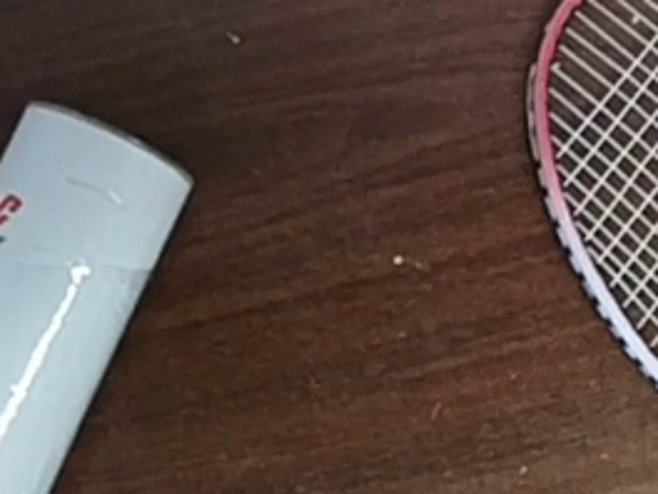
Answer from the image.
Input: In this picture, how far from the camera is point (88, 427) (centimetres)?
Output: 30.4 centimeters
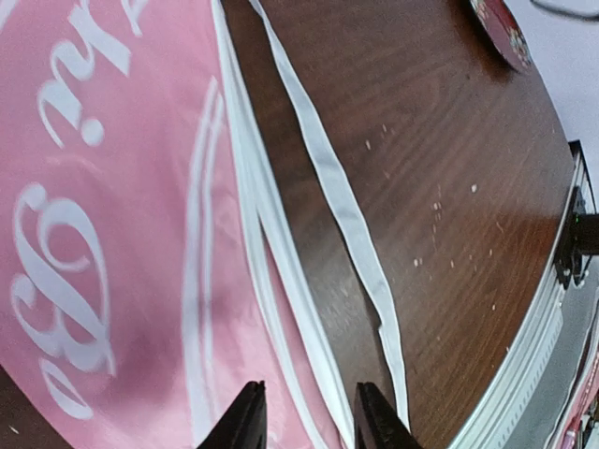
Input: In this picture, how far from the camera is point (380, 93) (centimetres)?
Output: 21.2 centimeters
